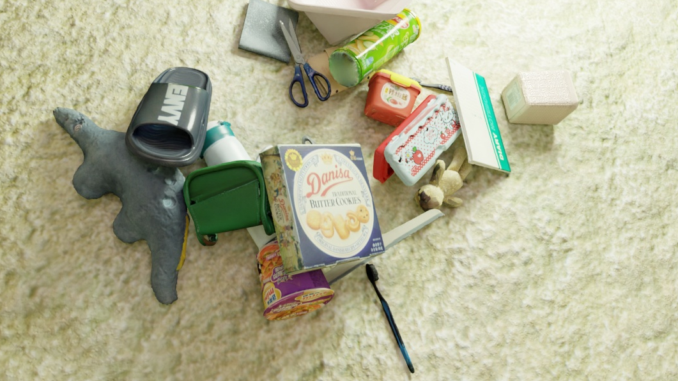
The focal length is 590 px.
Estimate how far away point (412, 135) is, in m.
0.979
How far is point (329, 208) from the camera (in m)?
0.849
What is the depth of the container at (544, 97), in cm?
116.9
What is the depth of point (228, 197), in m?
0.835
